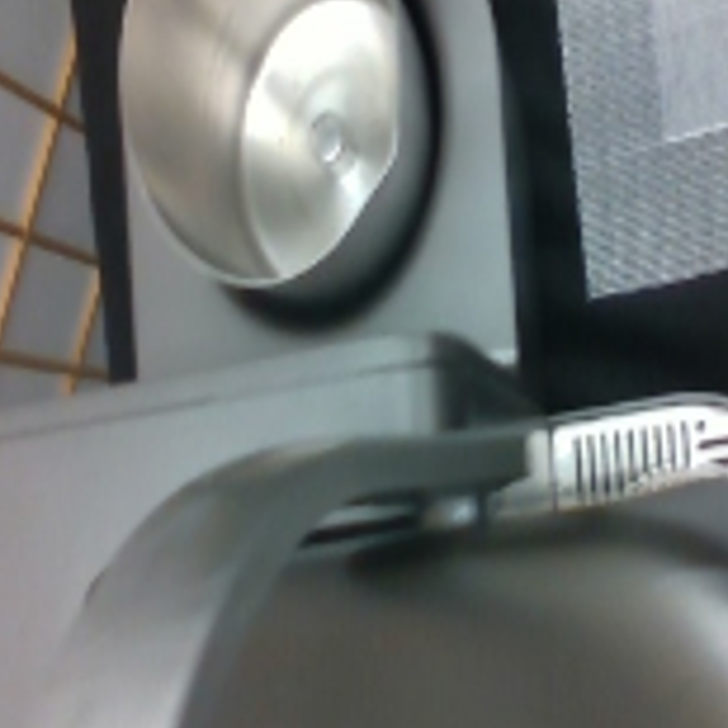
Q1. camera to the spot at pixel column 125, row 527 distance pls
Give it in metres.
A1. 0.285 metres

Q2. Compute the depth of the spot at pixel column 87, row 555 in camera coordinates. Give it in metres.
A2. 0.287 metres

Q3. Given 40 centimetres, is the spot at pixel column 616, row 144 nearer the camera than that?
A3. nope

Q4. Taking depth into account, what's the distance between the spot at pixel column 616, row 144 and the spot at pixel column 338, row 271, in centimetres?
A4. 19.3 centimetres

